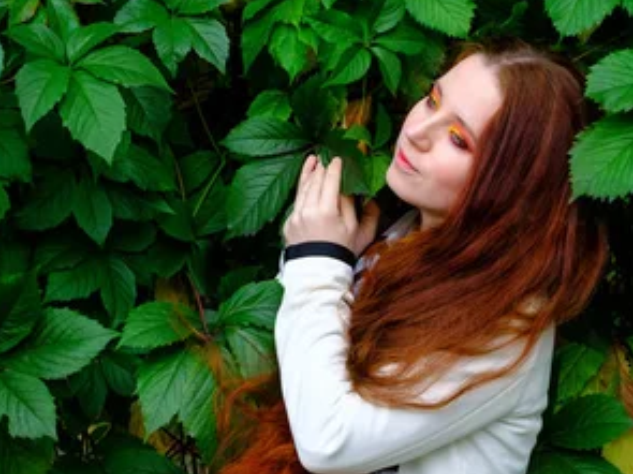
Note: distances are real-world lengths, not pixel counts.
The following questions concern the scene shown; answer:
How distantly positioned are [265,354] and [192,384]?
115mm

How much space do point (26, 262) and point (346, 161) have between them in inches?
18.8

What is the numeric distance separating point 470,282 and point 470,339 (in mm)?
82

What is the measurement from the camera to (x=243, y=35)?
2008mm

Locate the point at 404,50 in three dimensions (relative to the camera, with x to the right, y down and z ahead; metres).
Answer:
(0.12, -0.26, 1.97)

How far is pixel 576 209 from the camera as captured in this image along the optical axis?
6.15ft

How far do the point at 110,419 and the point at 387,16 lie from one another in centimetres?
73

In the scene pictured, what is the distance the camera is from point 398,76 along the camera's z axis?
197 cm

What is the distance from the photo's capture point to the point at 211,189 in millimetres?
2079

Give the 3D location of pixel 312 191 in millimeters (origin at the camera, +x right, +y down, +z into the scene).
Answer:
(-6, -62, 1932)

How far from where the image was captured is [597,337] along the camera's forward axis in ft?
7.00

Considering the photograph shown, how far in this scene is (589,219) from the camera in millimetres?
1920

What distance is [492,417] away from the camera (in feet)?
6.04

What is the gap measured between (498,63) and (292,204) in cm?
36

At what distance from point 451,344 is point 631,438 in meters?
0.43

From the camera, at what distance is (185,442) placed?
7.33 feet

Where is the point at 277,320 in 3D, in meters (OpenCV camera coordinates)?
(-0.05, 0.11, 1.87)

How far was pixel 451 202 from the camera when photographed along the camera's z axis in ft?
6.12
